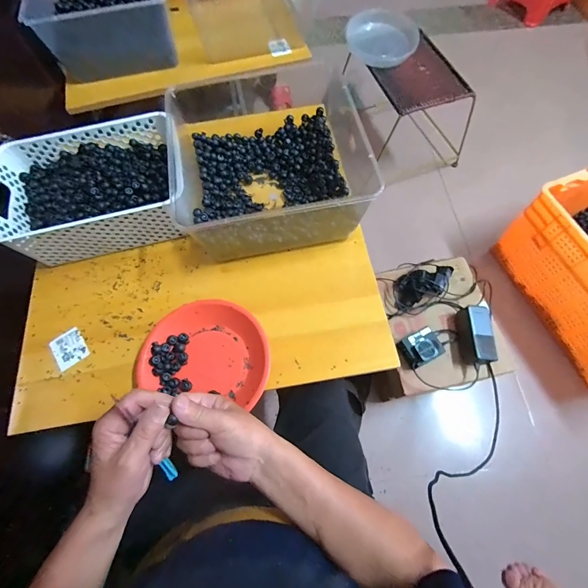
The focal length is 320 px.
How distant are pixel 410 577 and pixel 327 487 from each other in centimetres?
10.7

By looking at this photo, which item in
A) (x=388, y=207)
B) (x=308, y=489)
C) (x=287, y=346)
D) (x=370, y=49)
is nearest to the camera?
(x=308, y=489)

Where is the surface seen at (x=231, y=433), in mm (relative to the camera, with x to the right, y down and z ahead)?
(-66, 147, 338)

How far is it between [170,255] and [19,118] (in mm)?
407

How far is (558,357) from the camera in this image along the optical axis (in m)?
0.989

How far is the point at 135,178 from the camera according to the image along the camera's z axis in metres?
0.563

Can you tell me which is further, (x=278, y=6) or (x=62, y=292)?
(x=278, y=6)

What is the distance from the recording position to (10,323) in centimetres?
59.9

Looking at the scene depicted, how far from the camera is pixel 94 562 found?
31.5cm

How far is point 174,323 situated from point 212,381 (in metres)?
0.113

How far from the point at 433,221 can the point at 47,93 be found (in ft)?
3.965

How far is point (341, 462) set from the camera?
0.589 meters

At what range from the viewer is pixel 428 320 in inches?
31.41

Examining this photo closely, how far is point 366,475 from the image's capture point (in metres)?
0.583

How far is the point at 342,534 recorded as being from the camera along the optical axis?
0.333 meters

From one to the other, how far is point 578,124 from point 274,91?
5.216ft

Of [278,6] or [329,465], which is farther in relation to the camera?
[278,6]

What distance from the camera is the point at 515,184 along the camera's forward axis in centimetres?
195.6

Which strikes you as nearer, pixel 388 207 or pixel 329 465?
pixel 329 465

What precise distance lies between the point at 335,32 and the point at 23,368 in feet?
6.275

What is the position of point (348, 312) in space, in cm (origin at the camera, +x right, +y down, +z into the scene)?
(9.1, 3.1, 53.3)

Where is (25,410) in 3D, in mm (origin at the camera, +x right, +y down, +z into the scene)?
(-410, 177, 488)

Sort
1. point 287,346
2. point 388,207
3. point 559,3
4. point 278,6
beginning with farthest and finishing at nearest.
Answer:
point 559,3 > point 388,207 > point 278,6 > point 287,346
